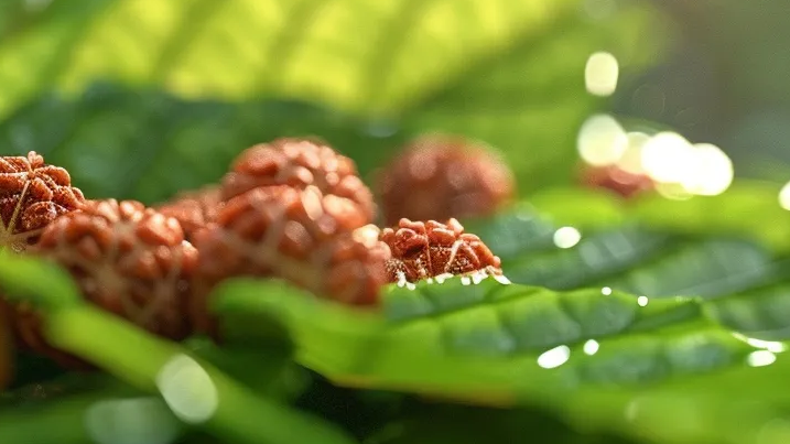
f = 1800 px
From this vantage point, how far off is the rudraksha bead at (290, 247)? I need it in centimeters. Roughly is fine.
~18 centimeters

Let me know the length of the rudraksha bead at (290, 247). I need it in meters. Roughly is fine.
~0.02 meters

